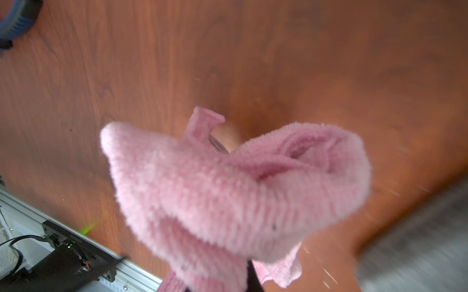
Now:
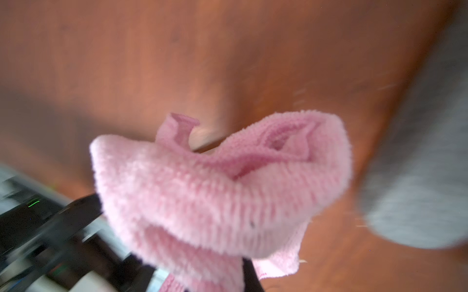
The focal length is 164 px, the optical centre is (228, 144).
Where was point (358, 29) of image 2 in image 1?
[374, 150]
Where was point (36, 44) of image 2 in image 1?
[85, 124]
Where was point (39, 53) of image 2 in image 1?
[87, 131]
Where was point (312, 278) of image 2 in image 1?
out of view
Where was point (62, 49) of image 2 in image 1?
hidden
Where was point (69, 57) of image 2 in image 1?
hidden
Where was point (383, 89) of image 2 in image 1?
[397, 195]
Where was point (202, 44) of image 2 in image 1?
[236, 143]
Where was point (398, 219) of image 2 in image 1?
out of view
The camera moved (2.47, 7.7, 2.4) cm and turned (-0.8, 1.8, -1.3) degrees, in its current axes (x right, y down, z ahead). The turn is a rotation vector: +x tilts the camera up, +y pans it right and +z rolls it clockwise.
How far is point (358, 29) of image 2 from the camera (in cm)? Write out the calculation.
In image 1: (374, 150)
Lens distortion: small, but non-square pixels can throw off triangulation
Depth by eye: about 11.0 cm
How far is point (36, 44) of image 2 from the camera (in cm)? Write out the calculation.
In image 1: (85, 124)
Lens distortion: small, but non-square pixels can throw off triangulation
Depth by eye: about 19.2 cm
